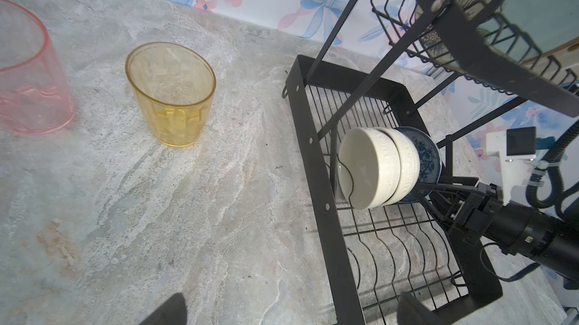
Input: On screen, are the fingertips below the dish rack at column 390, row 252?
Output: yes
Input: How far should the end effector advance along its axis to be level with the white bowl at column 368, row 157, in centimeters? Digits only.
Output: 22.4
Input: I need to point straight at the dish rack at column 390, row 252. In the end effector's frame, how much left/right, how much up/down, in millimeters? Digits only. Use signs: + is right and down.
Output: 168, 176
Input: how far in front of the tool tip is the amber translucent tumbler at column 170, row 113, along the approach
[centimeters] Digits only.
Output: 16.4
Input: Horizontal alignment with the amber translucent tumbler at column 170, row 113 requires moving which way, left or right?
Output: left
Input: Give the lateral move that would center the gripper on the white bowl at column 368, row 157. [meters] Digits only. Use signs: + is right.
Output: 0.112
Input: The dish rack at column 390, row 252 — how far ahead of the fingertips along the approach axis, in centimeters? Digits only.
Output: 21.0
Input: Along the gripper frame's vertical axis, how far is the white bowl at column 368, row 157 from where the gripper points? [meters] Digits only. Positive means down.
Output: 0.022
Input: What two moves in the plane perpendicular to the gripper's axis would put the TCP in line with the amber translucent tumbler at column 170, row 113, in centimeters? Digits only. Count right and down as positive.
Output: -12.1, -4.6
